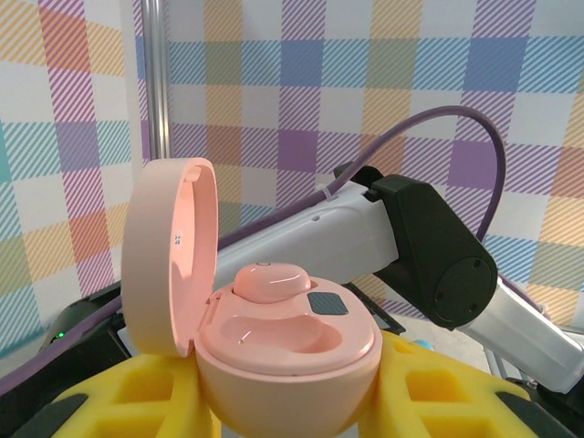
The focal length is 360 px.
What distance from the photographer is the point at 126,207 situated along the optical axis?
2.628ft

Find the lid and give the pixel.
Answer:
[169,256]

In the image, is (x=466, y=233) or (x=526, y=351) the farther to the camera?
(x=526, y=351)

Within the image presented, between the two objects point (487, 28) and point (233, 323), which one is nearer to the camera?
point (233, 323)

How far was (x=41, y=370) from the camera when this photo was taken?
0.612 feet

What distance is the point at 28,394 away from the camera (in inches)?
7.39

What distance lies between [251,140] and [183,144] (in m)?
0.176

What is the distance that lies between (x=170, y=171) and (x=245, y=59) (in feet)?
2.513

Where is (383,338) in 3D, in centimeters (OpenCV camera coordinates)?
(2.2, 2.7, 8.1)

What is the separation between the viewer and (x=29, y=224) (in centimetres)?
58.9

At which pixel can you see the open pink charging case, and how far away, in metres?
(292, 360), 0.061 metres

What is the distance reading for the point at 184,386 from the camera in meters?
0.065

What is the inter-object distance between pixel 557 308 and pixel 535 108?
0.385 metres

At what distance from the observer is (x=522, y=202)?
662 mm

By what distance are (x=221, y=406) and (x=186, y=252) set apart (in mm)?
43

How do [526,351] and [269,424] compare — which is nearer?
[269,424]

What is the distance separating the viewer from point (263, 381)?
0.197ft

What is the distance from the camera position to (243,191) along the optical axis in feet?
2.751

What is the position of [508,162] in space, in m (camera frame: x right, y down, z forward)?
(0.408, -0.105, 0.653)
